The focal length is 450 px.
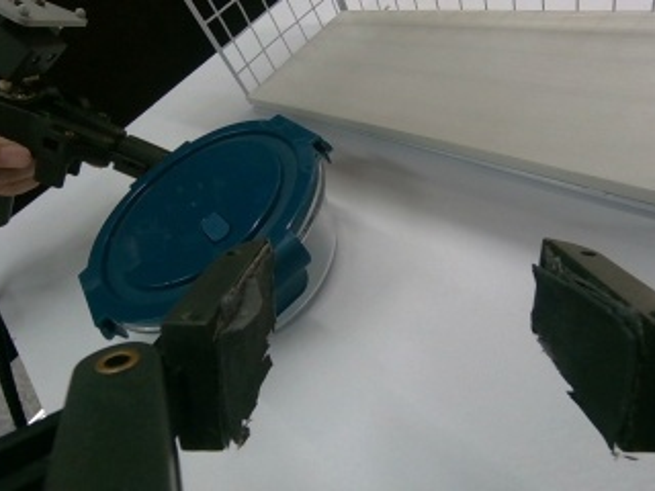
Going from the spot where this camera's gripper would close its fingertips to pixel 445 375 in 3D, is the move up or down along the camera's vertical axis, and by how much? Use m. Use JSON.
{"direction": "down", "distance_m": 0.056}

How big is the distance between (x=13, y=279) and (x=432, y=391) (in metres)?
0.406

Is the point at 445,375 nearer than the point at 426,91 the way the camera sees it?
Yes

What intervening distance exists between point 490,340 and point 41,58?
0.325m

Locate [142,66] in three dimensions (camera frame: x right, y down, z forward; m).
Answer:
(-0.448, -0.437, 1.123)

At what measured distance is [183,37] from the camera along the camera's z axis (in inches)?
45.43

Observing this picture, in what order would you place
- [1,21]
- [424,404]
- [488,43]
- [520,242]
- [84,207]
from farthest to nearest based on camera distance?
[84,207] > [488,43] > [1,21] > [520,242] > [424,404]

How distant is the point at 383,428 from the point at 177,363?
0.519 feet

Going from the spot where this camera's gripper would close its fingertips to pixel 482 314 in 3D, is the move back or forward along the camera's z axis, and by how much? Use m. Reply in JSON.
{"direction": "forward", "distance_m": 0.109}

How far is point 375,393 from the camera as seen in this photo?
0.719ft

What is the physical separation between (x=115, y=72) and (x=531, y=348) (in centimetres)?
116.8

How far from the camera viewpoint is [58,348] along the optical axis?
1.129 feet

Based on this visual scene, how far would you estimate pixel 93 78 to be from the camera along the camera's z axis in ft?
3.526

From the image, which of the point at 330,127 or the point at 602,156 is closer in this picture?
the point at 602,156

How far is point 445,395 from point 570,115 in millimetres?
181

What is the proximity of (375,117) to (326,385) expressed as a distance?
0.656ft

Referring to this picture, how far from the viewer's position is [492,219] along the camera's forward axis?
25.1 centimetres

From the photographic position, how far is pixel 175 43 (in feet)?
3.768

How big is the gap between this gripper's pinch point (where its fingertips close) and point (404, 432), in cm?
12.2

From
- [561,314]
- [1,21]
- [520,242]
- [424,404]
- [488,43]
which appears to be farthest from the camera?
[488,43]

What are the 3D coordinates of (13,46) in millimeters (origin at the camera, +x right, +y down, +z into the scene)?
(-187, -120, 283)

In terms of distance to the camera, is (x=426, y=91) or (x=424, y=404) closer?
(x=424, y=404)

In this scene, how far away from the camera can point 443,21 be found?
1.247ft

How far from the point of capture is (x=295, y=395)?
237mm

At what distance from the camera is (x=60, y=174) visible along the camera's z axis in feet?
1.010

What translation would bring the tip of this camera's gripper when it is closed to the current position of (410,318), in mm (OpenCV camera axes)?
(26, 33, 125)

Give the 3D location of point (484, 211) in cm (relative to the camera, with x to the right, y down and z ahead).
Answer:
(9.3, -2.0, 25.7)
